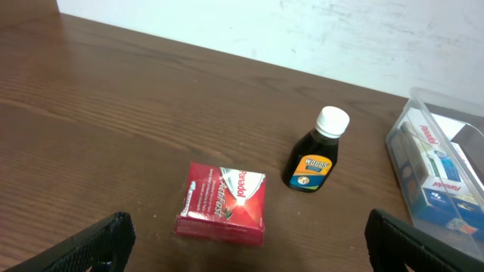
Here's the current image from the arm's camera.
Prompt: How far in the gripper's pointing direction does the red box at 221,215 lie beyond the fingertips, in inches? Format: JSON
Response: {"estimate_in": 4.1}

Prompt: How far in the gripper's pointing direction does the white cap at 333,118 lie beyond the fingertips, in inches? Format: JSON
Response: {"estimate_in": 6.4}

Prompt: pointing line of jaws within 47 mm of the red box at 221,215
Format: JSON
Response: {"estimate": false}

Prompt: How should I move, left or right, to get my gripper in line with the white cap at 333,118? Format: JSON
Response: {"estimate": "right"}

